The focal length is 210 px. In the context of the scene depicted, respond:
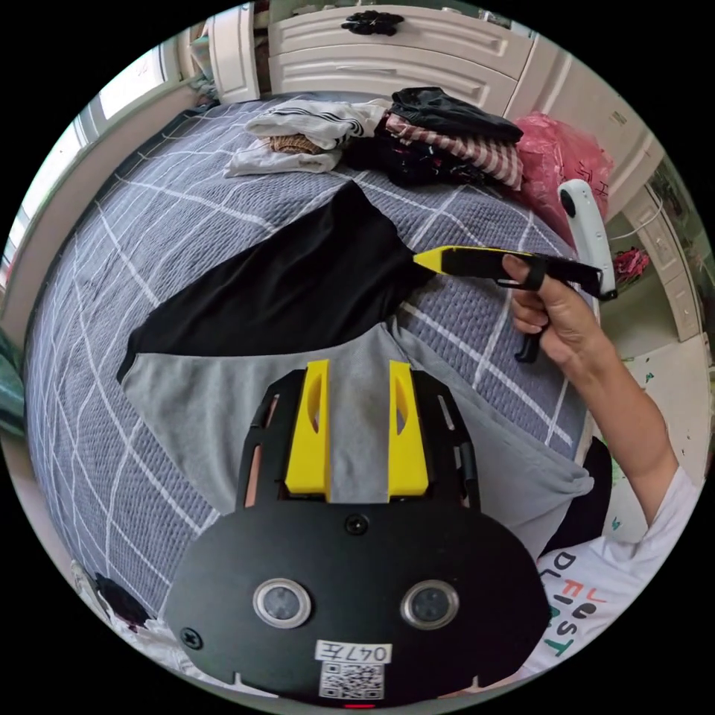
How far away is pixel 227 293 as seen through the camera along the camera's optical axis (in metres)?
0.214

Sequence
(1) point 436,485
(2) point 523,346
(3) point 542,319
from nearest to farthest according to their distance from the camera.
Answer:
1. (1) point 436,485
2. (3) point 542,319
3. (2) point 523,346

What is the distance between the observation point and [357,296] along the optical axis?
0.749 ft

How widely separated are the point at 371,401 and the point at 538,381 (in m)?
0.248

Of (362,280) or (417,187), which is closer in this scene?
(362,280)

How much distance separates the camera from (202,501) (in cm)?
16.9

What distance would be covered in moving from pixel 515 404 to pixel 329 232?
327 mm

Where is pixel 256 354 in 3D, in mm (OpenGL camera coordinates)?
(-113, 9, -211)

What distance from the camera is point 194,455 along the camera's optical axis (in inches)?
7.17

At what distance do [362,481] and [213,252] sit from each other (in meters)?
0.360

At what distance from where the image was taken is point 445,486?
6.1 centimetres

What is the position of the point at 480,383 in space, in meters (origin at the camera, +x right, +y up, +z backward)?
(0.144, -0.024, -0.228)

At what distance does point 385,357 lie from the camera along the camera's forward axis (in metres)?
0.223

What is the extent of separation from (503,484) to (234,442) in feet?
1.035

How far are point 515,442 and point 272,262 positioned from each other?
370 millimetres

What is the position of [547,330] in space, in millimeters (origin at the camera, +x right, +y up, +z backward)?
(216, 38, -183)

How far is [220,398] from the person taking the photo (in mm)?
201

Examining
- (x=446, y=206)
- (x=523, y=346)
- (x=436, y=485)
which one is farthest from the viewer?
(x=446, y=206)

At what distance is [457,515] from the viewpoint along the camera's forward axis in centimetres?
4.6

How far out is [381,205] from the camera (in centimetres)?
27.2

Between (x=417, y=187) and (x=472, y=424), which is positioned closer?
(x=472, y=424)

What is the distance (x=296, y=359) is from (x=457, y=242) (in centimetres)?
28.5

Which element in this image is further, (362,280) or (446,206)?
(446,206)
